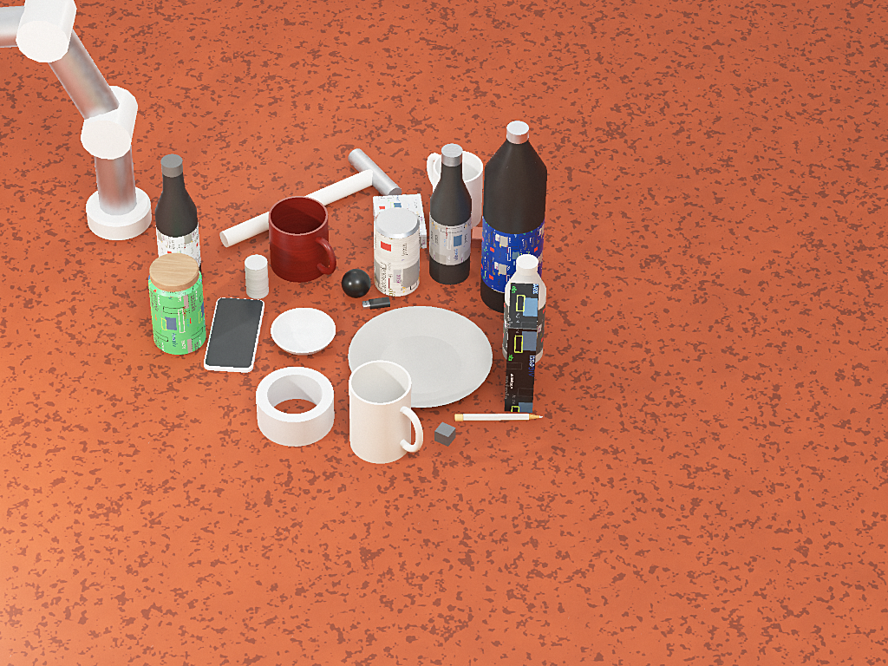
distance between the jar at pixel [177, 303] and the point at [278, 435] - 0.8 feet
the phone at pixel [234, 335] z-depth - 11.3 feet
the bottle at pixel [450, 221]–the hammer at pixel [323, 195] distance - 0.9 feet
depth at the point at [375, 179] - 12.1 feet
